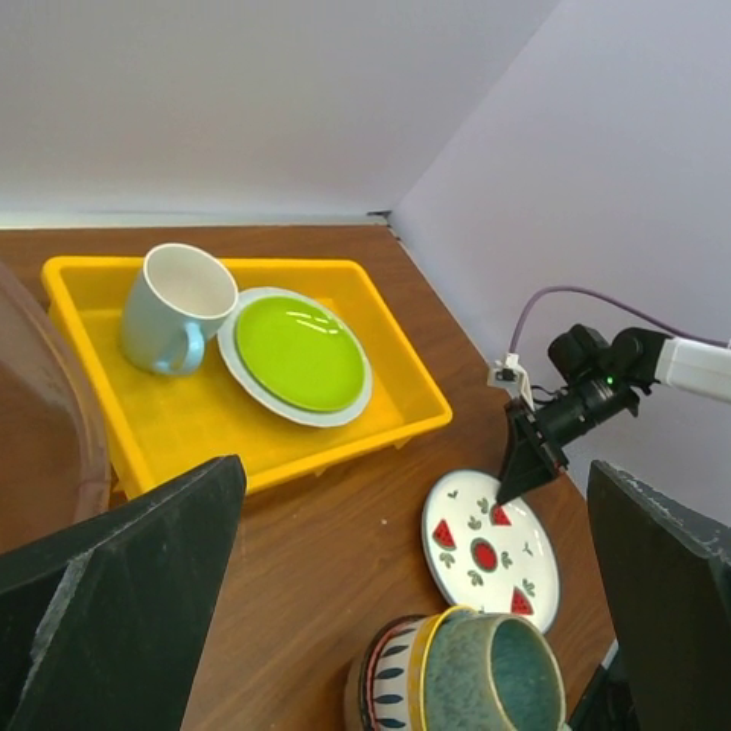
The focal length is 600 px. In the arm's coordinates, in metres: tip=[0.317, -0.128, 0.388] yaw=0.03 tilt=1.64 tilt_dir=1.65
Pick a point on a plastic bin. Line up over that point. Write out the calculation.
Plastic bin: pixel (9, 396)
Where the gripper would land: below the image
Error right in the image ~ -0.123 m
Error up in the image ~ 0.161 m
Image right, in the arm's axes = (cos(yaw), sin(yaw)) = (cos(0.03), sin(0.03)) = (1.000, 0.030)
Image up, in the arm's axes = (-sin(yaw), cos(yaw)) = (-0.030, 1.000)
Move = error right * image right + error up * image up = -0.123 * (1.000, 0.030) + 0.161 * (-0.030, 1.000) = (-0.128, 0.157) m
New position = tip + move = (0.317, -0.128) + (-0.128, 0.157) = (0.189, 0.029) m
Length of the move = sqrt((-0.128)**2 + 0.157**2) = 0.203 m
Lined up already (within 0.02 m)? 0.203 >= 0.02, so no
